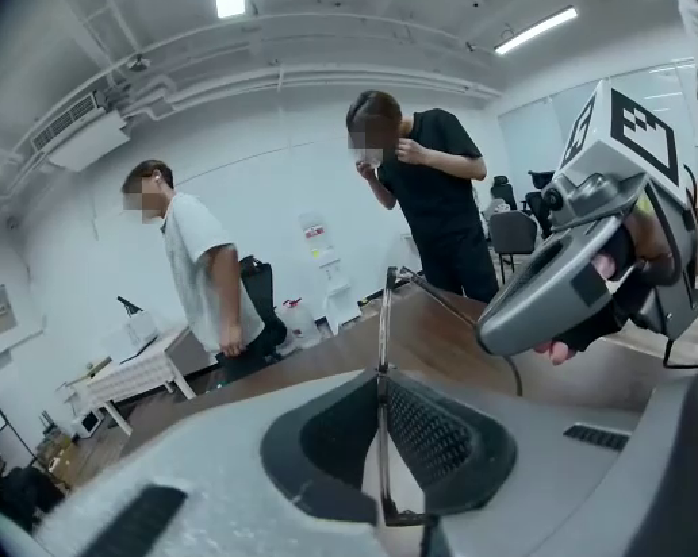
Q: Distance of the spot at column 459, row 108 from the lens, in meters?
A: 2.552 meters.
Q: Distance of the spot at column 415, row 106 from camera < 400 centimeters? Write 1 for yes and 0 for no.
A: 1
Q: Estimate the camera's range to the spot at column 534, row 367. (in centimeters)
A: 27.0 centimeters.
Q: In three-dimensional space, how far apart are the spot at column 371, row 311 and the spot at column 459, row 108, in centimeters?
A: 369.7 centimeters.
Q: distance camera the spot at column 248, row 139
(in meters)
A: 1.924 meters.
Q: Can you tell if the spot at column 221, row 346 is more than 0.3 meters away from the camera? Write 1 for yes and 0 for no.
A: 1
